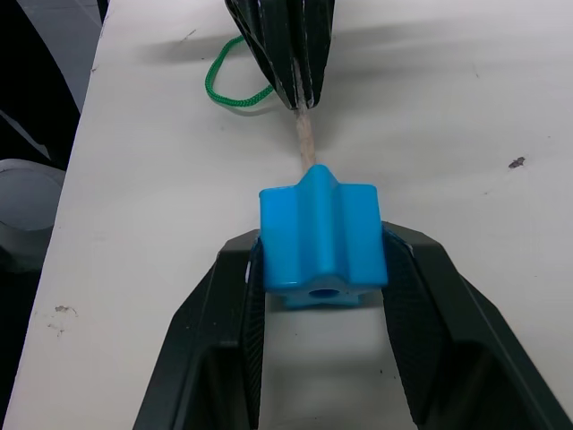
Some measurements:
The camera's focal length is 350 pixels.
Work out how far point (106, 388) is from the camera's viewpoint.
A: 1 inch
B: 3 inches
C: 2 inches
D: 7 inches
B
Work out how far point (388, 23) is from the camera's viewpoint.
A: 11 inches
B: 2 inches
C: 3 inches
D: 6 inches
D
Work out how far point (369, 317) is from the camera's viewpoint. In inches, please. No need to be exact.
4 inches.
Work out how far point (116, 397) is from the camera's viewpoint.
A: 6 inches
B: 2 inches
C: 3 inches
C
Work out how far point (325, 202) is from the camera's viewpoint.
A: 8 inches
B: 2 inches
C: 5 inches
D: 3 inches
D
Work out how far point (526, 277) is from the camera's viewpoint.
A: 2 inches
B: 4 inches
B
